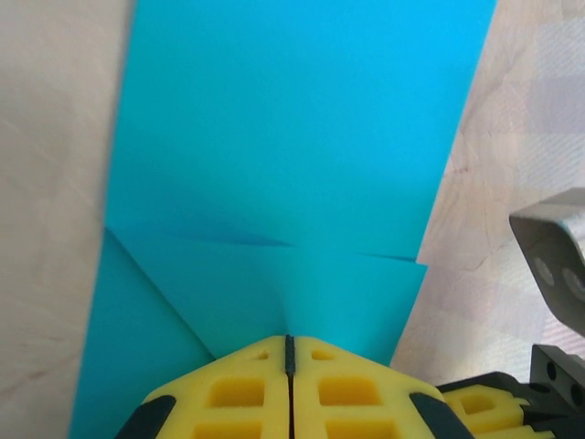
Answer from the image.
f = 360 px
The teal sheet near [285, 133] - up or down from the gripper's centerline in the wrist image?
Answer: Up.
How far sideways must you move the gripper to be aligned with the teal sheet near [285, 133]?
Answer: 0.1 cm to the left.
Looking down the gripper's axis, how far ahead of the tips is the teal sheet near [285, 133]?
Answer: About 1.6 cm.
